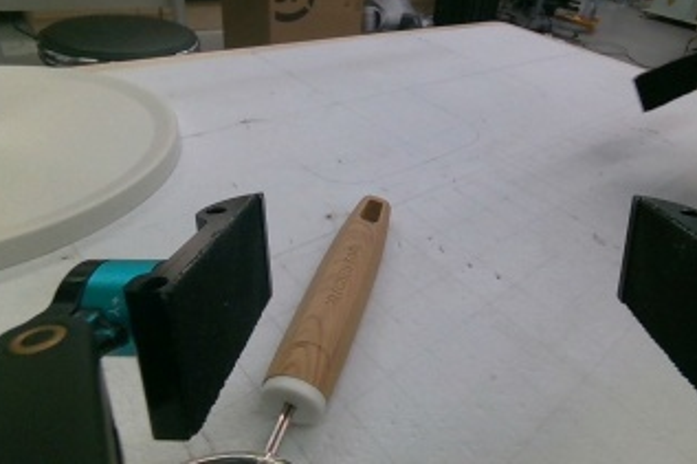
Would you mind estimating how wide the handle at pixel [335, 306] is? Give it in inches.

It's about 0.9 in across.

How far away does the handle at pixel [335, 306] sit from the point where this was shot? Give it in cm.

Somewhere near 17.4 cm.

